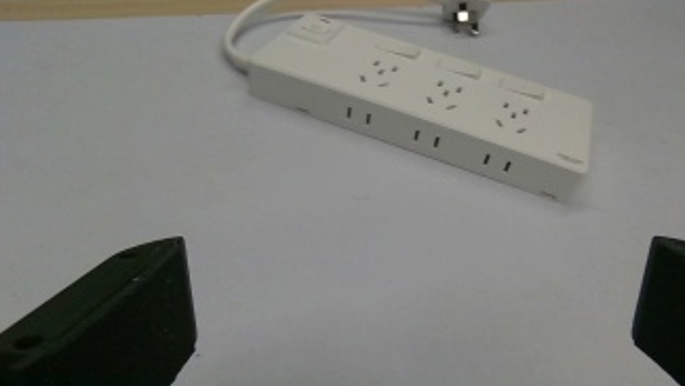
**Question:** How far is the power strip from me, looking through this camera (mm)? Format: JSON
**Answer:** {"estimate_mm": 273}

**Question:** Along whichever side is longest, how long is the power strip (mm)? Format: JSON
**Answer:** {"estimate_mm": 212}

